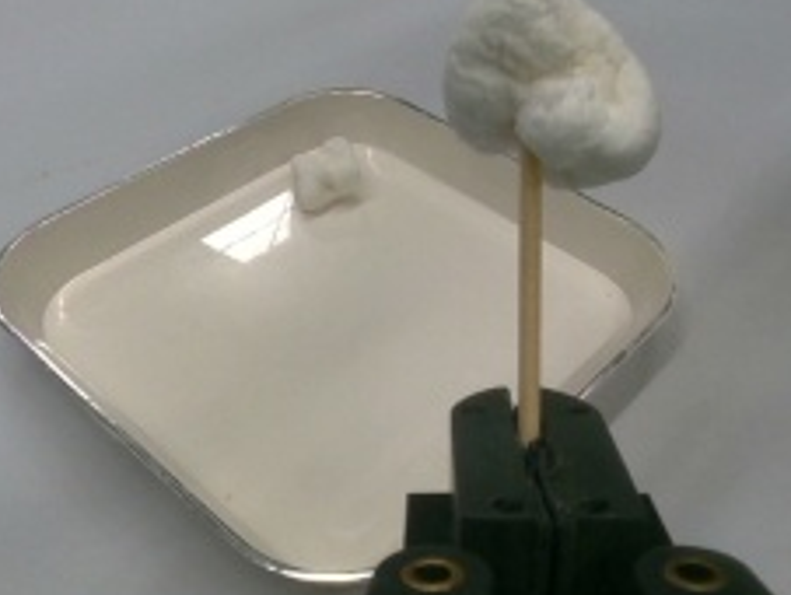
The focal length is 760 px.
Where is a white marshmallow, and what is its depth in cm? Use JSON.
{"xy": [323, 169], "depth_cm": 24.3}
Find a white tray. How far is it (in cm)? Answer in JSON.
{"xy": [274, 337], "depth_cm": 21.6}
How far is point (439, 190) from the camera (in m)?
0.26
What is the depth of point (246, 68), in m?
0.31
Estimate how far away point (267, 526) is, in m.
0.18
